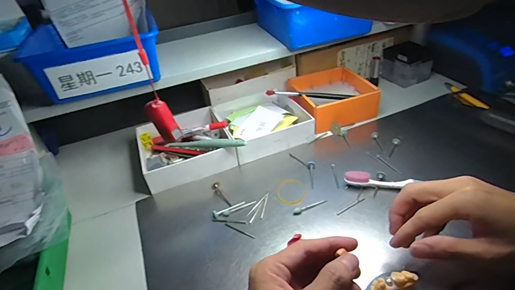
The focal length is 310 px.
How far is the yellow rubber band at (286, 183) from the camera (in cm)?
41.9
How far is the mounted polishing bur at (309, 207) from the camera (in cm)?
38.8
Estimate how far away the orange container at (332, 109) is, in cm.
55.5
